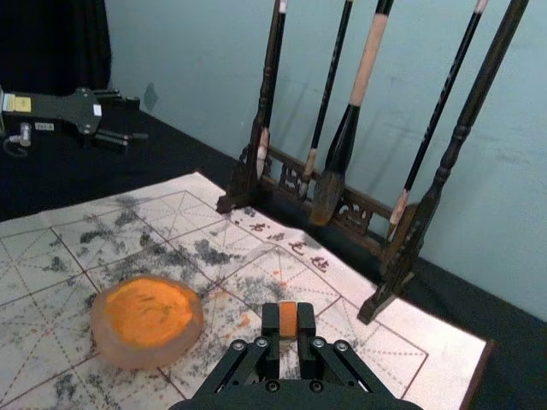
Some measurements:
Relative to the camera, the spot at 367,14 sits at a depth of 44.5 centimetres.
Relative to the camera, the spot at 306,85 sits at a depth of 53.4 centimetres.
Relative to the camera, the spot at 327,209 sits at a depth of 38.2 centimetres.
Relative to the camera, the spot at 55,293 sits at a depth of 32.2 centimetres.
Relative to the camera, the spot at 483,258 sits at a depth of 42.0 centimetres.
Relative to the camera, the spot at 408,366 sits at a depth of 30.8 centimetres.
